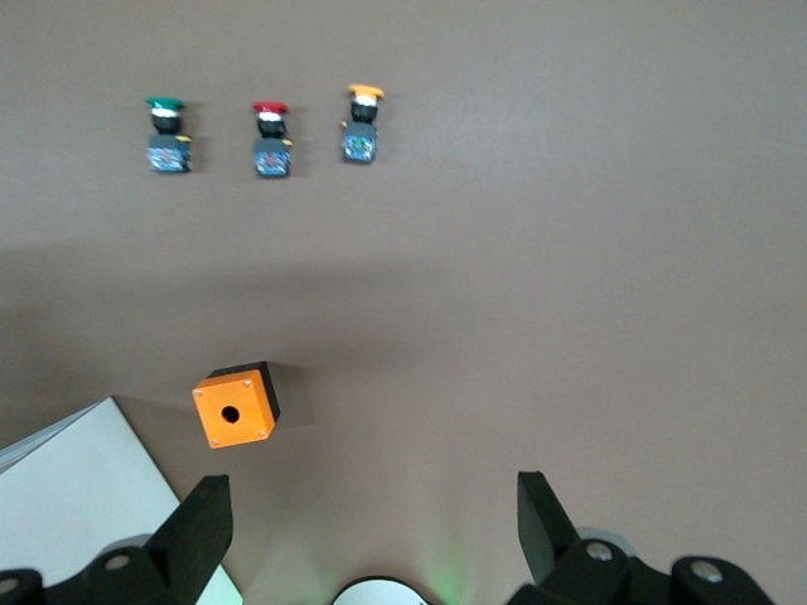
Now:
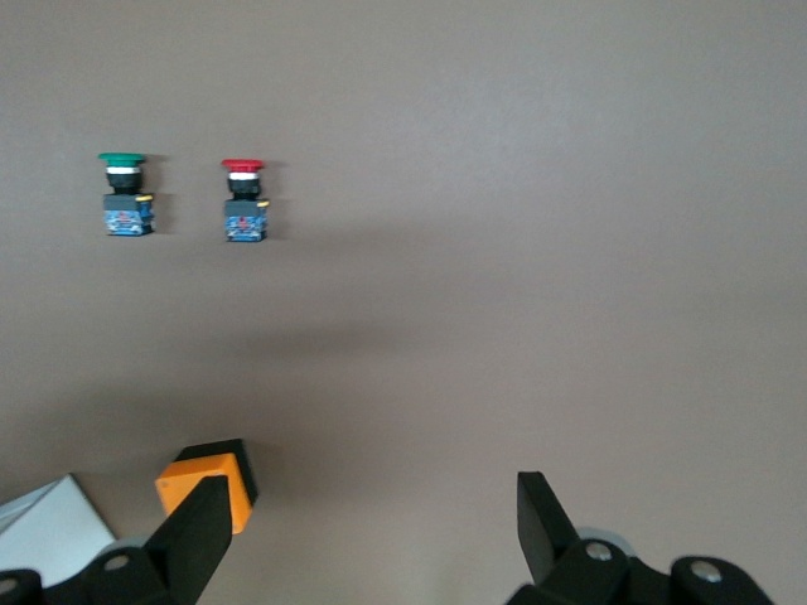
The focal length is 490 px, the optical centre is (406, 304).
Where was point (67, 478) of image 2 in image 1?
[108, 400]
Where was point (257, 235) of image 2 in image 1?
[283, 170]
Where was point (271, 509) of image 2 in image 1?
[291, 427]
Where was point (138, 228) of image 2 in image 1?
[177, 165]
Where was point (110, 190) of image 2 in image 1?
[154, 131]
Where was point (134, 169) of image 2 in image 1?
[175, 113]
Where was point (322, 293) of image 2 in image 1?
[338, 224]
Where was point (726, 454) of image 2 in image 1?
[701, 371]
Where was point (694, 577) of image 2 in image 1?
on the gripper
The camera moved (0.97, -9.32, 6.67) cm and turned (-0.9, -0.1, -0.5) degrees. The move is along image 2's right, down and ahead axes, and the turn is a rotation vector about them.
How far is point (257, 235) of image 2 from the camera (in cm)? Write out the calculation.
In image 1: (283, 170)
Lens distortion: small
With the camera's turn undone = (283, 170) rotated by (0.9, 0.1, 0.5) degrees = (285, 161)
Parallax in y = 161 − 235 = -74 px
Pixels from centre = 161 − 304 = -143 px
Depth = (focal length × move down − pixels from centre × move ahead) ÷ parallax = (490 × (-9.32) − (-143) × 6.67) ÷ (-74) = (-4566.8 − (-953.81)) ÷ (-74) = -3612.99 ÷ (-74) = 48.8 cm
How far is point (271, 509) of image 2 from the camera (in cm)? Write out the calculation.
In image 1: (291, 427)
Lens distortion: small
With the camera's turn undone = (291, 427) rotated by (0.9, 0.1, 0.5) degrees = (291, 418)
Parallax in y = 418 − 509 = -91 px
Pixels from centre = 418 − 304 = 114 px
Depth = (focal length × move down − pixels from centre × move ahead) ÷ parallax = (490 × (-9.32) − 114 × 6.67) ÷ (-91) = (-4566.8 − 760.38) ÷ (-91) = -5327.18 ÷ (-91) = 58.5 cm
